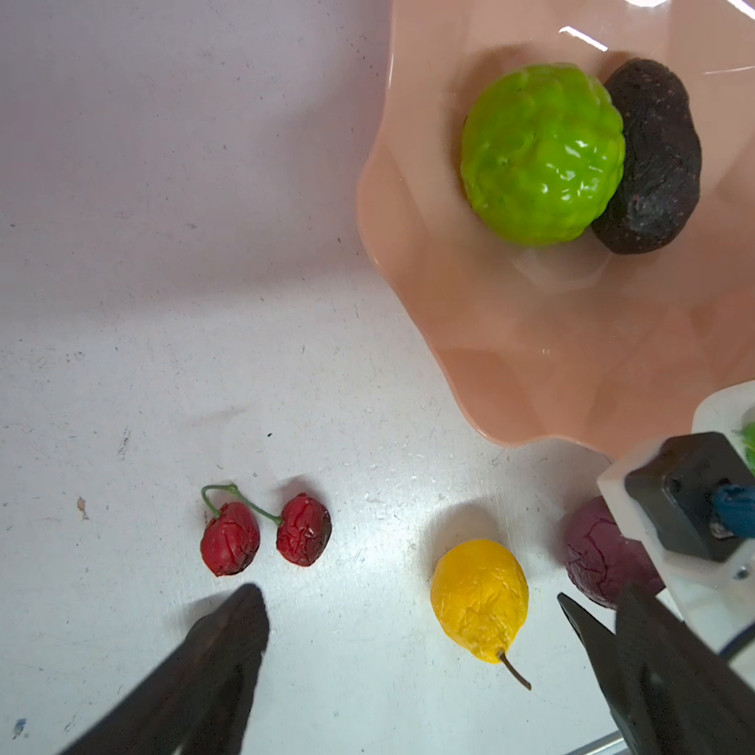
(1) If x-coordinates increased from the right edge toward the left edge, would the wrinkled yellow fruit at (480, 588) have a higher x-coordinate than the dark oval avocado? Answer in JSON.
Solution: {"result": "yes"}
(2) Going by the picture, should the dark oval avocado be shifted right or left to make it more off-centre? Answer in JSON.
Solution: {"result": "right"}
(3) Which way should the camera turn, left or right, for the bumpy lime-green ball to still be visible after whatever is at the centre of the current view has left the frame? Answer in JSON.
Solution: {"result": "right"}
(4) Cropping slivers off the image's lower edge, which object is lost sooner, the wrinkled yellow fruit at (480, 588) or the dark oval avocado? Answer in JSON.
Solution: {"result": "the wrinkled yellow fruit"}
